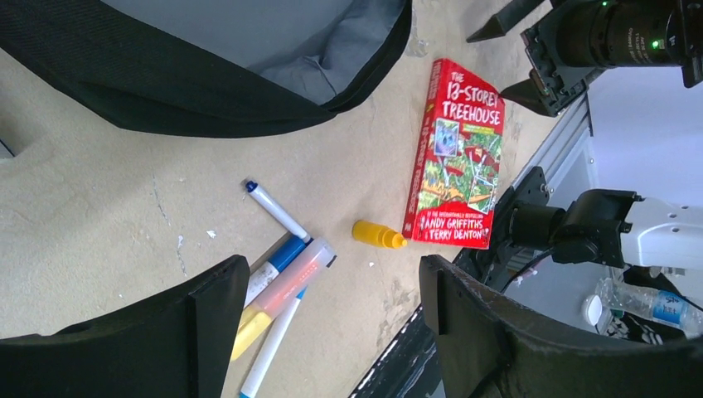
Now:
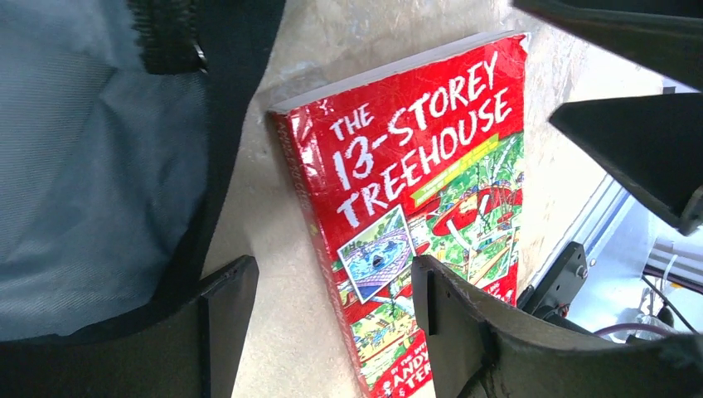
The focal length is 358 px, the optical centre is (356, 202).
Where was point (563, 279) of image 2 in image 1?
[531, 186]
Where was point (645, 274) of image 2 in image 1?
hidden
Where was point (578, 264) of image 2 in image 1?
[540, 182]
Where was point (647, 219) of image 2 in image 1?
[587, 182]
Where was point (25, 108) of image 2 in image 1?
out of view
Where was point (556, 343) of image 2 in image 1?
on the gripper
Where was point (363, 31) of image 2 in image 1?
out of view
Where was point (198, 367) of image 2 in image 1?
on the gripper
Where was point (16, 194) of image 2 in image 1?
out of view
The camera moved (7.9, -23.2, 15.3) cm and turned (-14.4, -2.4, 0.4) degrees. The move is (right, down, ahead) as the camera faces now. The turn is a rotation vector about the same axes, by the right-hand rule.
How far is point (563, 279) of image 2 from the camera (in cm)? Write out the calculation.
Same point in image 1: (531, 186)
Lens distortion: small
With the camera's turn undone = (531, 186) rotated by (14.4, 2.4, -0.4) degrees = (558, 90)
Shift in y = 90 - 279 = -189 px
Pixels from centre = 90 - 202 = -112 px
Depth = (focal length × move down - pixels from centre × move ahead) / shift = (358 × (-23.2) - (-112) × 15.3) / (-189) = (-8305.6 - (-1713.6)) / (-189) = -6592 / (-189) = 34.9 cm
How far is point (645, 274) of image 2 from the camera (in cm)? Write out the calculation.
Same point in image 1: hidden, so can't triangulate
Estimated depth ≈ 56.0 cm
